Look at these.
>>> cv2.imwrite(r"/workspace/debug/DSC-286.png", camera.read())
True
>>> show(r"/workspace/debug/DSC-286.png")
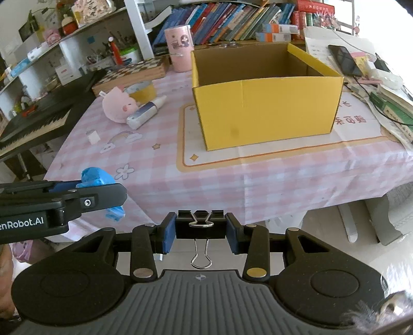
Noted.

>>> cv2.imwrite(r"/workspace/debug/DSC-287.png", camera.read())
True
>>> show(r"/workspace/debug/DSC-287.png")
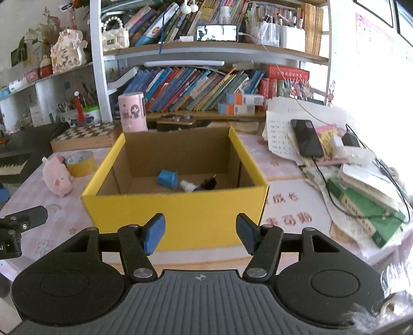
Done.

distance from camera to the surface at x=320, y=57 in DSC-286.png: 0.455 meters
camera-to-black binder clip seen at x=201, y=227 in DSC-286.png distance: 0.122 meters
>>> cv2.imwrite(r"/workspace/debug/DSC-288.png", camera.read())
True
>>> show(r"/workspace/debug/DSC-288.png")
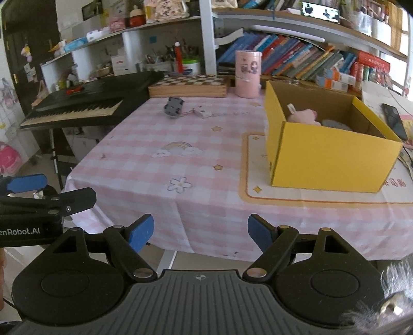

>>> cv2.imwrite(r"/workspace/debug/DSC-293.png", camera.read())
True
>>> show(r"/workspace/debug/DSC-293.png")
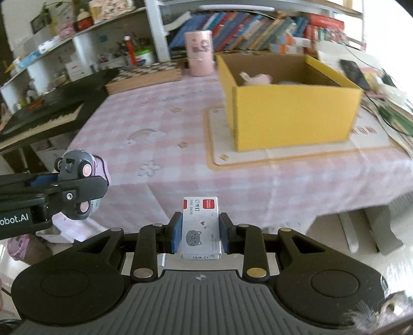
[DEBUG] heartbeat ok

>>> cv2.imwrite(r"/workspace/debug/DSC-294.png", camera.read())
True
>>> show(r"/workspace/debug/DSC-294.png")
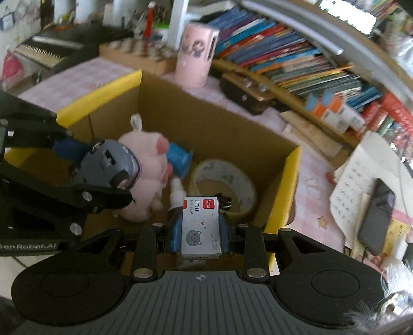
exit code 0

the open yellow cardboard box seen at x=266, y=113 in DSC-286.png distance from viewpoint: 0.261 meters
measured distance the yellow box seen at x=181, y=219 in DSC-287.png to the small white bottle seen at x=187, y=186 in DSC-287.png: 0.138 meters
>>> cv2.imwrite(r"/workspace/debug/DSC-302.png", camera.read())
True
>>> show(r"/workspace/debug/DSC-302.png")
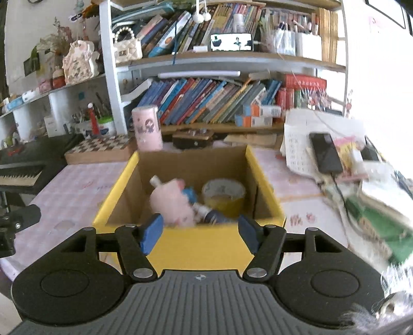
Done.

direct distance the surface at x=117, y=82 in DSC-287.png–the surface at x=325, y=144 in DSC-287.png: 0.760 meters
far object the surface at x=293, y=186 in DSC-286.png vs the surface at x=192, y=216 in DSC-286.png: the surface at x=293, y=186 in DSC-286.png
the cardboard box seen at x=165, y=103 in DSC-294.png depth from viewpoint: 0.249 meters
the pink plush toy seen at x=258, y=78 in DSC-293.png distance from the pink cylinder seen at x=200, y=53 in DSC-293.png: 0.295 meters
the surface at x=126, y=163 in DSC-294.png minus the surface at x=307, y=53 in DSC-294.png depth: -0.266 meters
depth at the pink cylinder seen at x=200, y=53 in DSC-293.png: 0.537 meters
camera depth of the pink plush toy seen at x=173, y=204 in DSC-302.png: 0.319 meters
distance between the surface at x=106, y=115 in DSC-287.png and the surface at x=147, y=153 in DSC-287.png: 0.412 meters
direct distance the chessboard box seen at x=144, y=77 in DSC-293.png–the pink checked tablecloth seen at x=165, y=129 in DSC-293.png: 0.319 meters
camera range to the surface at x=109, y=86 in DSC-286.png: 0.594 meters
